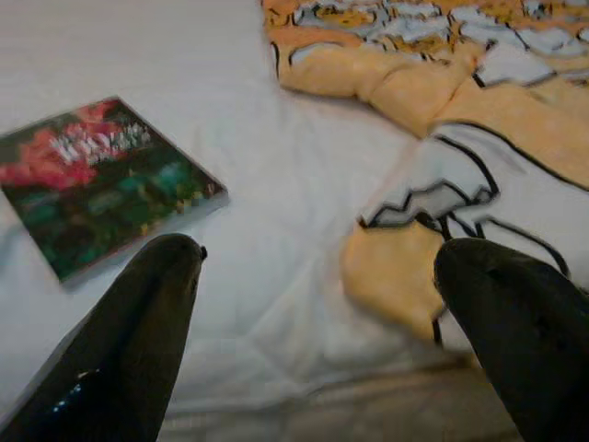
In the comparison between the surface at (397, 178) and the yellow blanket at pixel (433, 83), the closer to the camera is the surface at (397, 178).
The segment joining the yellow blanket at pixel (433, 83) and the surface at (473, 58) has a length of 8.5cm.
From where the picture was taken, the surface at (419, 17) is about 69.8cm away.
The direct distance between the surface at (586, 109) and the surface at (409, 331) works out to 27.9cm.
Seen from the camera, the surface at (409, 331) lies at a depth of 27.3cm.
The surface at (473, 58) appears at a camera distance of 42.8cm.
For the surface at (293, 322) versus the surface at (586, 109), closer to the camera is the surface at (293, 322).
